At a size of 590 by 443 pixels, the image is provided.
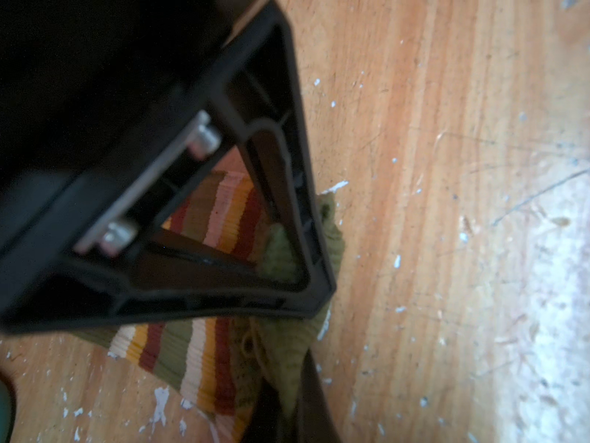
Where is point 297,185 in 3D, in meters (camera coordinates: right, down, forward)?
(0.000, -0.008, 0.062)

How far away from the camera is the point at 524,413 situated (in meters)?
0.075

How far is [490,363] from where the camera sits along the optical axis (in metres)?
0.079

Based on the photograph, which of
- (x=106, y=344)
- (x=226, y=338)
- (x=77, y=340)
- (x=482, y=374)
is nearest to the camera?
(x=482, y=374)

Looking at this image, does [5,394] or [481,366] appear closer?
[481,366]

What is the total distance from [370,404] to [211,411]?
6.3 centimetres

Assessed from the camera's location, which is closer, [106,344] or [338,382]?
[338,382]

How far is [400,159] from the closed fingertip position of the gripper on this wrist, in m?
0.084

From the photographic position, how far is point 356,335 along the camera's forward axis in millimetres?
95

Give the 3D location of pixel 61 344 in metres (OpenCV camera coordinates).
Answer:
(-0.158, 0.078, 0.164)

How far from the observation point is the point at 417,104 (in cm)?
9.8

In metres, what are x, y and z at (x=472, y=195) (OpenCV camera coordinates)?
(0.060, -0.008, 0.087)

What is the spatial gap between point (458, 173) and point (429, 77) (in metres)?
0.038

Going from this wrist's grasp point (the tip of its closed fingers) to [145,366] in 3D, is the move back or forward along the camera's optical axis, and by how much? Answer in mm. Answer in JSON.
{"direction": "forward", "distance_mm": 23}

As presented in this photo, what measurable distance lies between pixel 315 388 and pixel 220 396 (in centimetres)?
5.1

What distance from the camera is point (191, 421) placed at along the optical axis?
117mm

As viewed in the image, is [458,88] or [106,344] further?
[106,344]

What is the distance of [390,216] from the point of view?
0.315ft

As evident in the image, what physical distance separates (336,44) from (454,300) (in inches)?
4.41

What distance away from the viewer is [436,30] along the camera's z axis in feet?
0.326

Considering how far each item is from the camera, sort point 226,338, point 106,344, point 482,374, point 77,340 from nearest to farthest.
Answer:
point 482,374 < point 226,338 < point 106,344 < point 77,340

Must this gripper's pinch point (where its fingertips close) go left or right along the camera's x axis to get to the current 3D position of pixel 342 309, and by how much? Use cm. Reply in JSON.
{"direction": "right", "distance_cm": 2.2}

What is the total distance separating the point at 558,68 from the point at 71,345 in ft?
0.899

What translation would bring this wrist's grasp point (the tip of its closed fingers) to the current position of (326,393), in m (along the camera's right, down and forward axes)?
(0.016, 0.012, 0.000)

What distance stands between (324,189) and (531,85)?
0.077 m

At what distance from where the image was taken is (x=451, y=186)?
9.0 centimetres

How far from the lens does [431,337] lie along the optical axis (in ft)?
0.282
